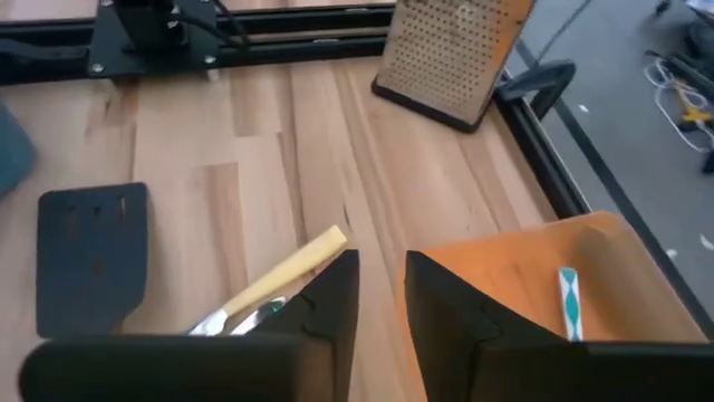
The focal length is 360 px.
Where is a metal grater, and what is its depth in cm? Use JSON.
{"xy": [452, 35], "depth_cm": 32.5}
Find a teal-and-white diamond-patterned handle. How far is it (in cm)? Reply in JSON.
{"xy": [569, 274], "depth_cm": 30.9}
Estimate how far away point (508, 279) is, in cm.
31.3
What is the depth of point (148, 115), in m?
0.363
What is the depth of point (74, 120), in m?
0.352
